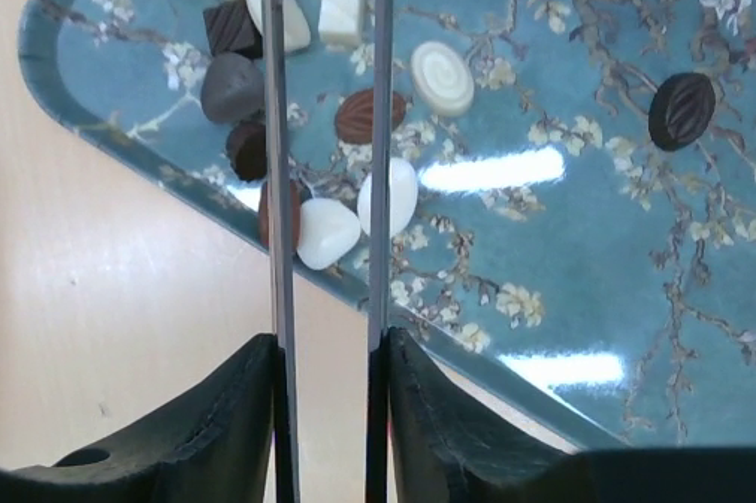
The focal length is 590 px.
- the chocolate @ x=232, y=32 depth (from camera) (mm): 280
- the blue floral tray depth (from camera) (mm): 288
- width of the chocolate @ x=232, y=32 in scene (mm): 23
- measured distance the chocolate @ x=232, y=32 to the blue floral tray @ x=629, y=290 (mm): 229
